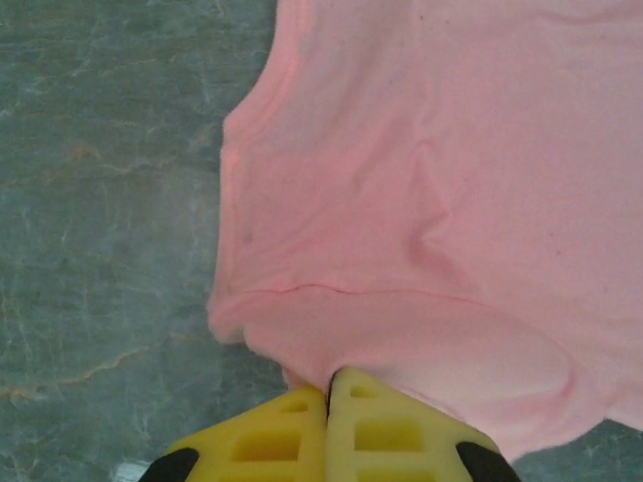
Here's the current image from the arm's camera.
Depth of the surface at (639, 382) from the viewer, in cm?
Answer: around 28.4 cm
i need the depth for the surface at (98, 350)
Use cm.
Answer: around 25.5 cm
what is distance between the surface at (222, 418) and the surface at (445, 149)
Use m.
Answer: around 0.229 m
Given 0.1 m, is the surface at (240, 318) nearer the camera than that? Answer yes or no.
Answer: no
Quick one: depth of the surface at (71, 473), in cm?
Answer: around 24.4 cm
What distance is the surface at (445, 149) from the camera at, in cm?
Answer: around 29.7 cm
